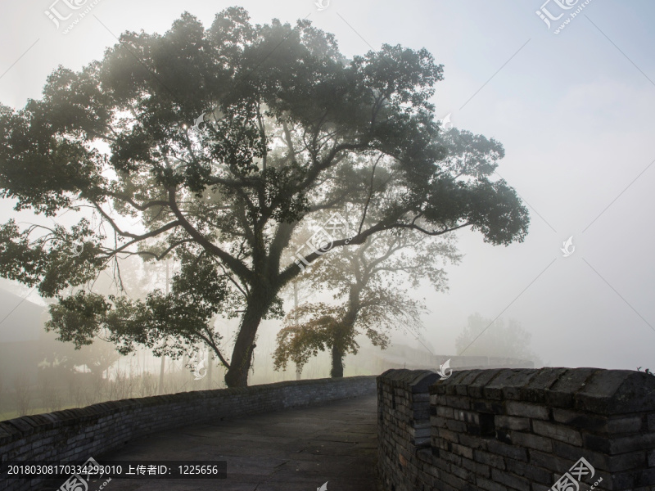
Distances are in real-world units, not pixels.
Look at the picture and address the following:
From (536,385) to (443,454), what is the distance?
48.1 inches

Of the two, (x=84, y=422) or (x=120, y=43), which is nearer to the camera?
(x=84, y=422)

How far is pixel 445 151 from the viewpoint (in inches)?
557

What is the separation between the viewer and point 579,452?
1951mm

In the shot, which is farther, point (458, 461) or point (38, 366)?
point (38, 366)

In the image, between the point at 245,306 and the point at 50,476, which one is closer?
the point at 50,476

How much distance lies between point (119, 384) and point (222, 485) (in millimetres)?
25788

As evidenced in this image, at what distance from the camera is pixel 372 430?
928 centimetres

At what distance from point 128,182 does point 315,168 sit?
643 cm

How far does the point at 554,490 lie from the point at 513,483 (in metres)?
0.31

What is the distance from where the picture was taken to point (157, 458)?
6472 mm

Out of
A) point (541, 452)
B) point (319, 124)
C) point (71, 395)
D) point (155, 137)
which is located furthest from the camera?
point (71, 395)

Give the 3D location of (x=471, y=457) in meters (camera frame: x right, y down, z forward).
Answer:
(0.97, 1.42, 2.68)

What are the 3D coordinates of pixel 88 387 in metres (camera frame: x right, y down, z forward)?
(-18.24, 10.85, 30.19)

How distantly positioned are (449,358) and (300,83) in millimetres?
41019

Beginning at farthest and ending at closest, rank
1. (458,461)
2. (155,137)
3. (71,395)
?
(71,395) > (155,137) > (458,461)

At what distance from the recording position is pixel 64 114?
36.7 feet

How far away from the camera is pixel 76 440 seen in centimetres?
570

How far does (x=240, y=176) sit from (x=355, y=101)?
13.9 feet

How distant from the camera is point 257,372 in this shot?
46636 mm

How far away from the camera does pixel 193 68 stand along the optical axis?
37.0 ft

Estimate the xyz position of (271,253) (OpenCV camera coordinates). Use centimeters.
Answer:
(-214, 30, 1513)

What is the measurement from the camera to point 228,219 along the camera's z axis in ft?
47.2
